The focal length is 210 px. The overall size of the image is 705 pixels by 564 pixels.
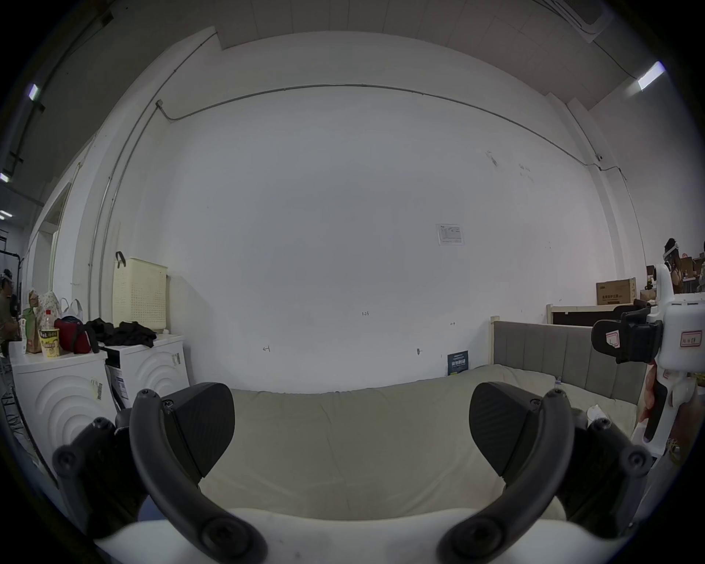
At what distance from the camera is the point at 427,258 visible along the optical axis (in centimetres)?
137.2

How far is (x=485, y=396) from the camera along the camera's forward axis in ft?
0.230

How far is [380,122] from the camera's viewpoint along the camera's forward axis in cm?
148.4

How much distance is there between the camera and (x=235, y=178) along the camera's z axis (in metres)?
1.328

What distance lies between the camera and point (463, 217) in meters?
1.432

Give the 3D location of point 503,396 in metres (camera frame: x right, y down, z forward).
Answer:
(0.058, 0.044, 0.058)

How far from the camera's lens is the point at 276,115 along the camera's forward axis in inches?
55.92

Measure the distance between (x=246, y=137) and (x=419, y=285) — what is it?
74.30 inches

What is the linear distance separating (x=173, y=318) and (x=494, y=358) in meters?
2.385

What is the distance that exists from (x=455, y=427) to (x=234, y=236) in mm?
1655

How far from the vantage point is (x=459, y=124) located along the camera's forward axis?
61.69 inches

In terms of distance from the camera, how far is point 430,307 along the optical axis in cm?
133.6

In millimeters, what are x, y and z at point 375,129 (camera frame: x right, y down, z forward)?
(195, -1314, 1468)

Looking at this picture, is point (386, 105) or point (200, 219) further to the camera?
point (386, 105)

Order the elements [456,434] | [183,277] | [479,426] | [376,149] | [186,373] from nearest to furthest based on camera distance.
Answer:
[479,426] < [456,434] < [186,373] < [183,277] < [376,149]

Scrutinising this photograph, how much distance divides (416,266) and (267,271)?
38.76 inches

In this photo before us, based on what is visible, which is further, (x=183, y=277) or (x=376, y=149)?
(x=376, y=149)

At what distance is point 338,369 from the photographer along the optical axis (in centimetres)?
123.9

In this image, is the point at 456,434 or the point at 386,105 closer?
the point at 456,434

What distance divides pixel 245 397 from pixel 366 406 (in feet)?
2.312

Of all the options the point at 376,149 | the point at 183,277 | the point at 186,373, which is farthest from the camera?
the point at 376,149

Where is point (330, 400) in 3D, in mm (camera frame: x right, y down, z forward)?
(-122, 649, 1034)

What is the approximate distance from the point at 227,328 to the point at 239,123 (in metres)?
1.819
